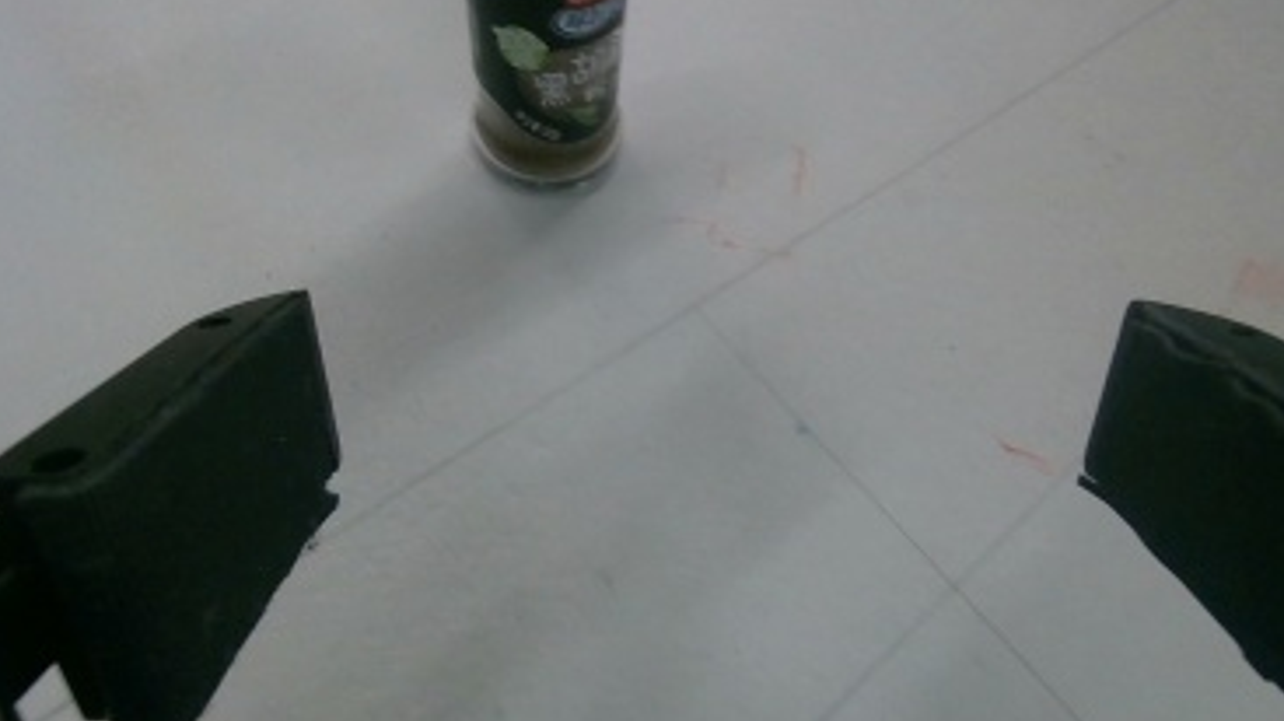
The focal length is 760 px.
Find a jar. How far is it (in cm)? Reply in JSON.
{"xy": [547, 78], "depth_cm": 17.5}
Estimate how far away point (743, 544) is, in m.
0.168
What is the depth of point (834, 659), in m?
0.159
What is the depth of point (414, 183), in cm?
20.4
